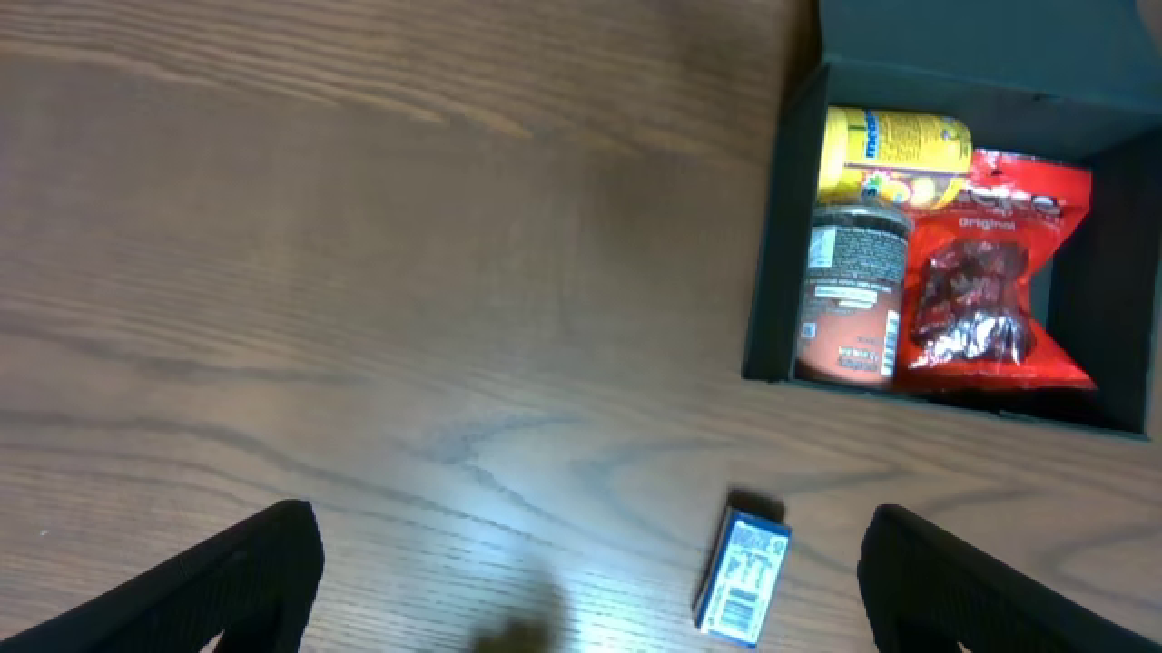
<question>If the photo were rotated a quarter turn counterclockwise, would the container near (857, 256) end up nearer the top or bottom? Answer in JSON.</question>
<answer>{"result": "top"}</answer>
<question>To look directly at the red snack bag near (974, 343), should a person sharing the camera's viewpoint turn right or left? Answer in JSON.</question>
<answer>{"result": "right"}</answer>
